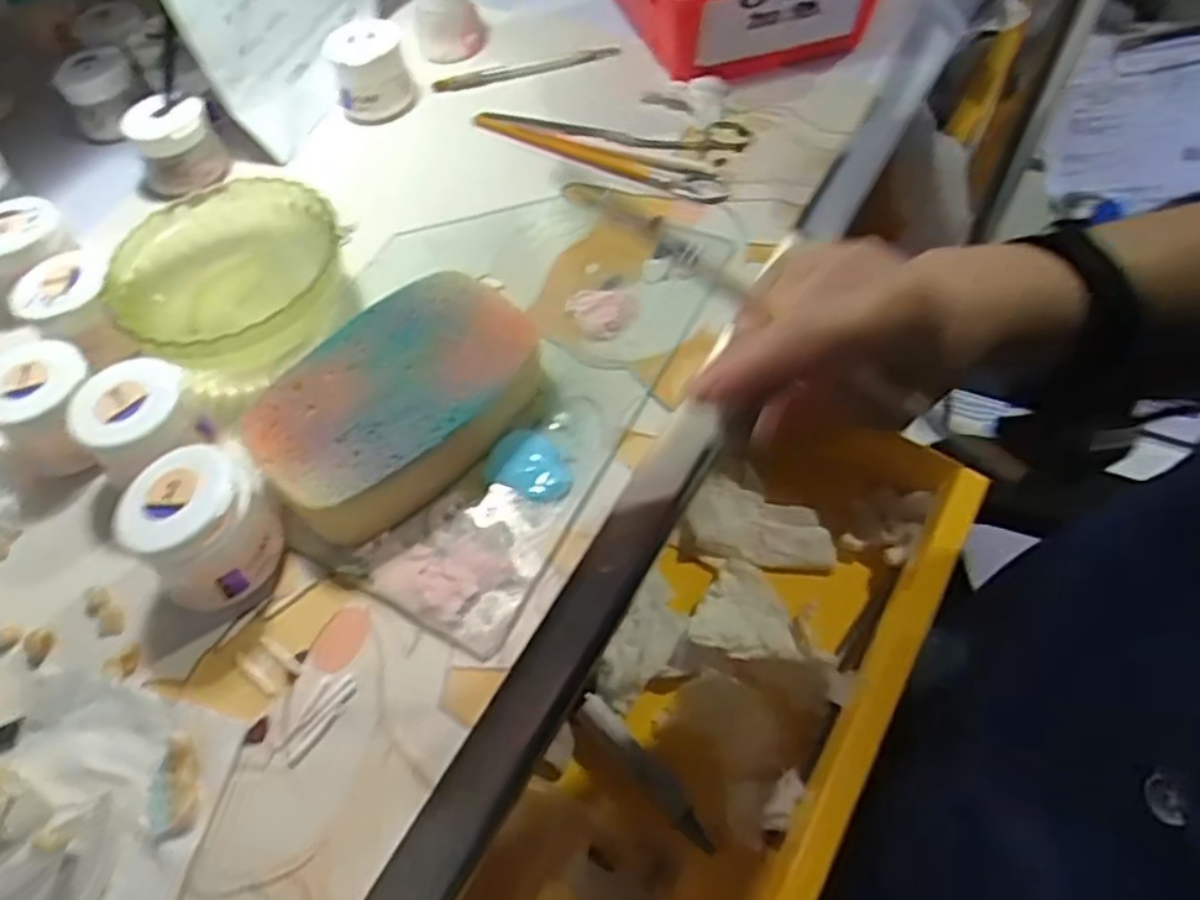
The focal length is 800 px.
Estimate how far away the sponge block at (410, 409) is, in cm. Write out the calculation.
Edge pixels: (278, 498), (521, 308)
Real span ≈ 14.5 cm
Span in the image = √((521 − 278)² + (498 − 308)²) = 308 px
Depth = focal length × real span / span in the image = 800 × 14.5 / 308 = 37.7 cm
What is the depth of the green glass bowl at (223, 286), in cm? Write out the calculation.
Edge pixels: (106, 274), (342, 274)
Real span ≈ 12.8 cm
Span in the image = 342 − 106 = 236 px
Depth = focal length × real span / span in the image = 800 × 12.8 / 236 = 43.4 cm
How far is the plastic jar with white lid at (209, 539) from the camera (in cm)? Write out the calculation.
Edge pixels: (112, 528), (283, 528)
Real span ≈ 7.2 cm
Span in the image = 283 − 112 = 171 px
Depth = focal length × real span / span in the image = 800 × 7.2 / 171 = 33.7 cm
